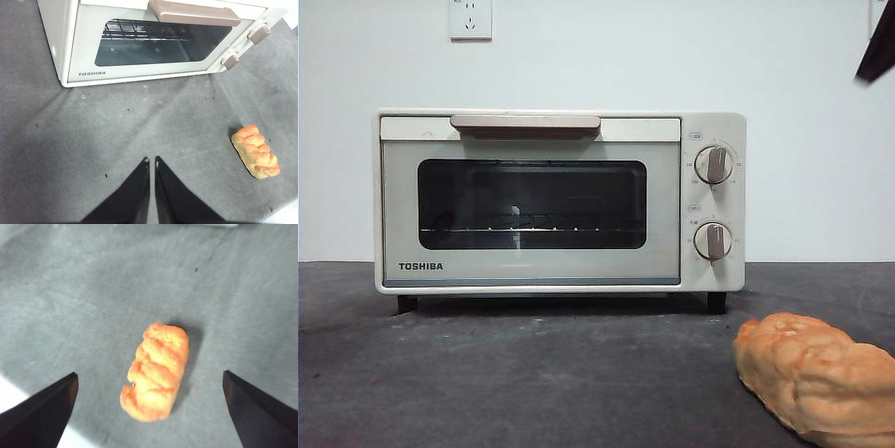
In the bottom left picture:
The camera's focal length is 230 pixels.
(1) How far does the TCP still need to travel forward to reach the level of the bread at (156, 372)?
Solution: 0.107 m
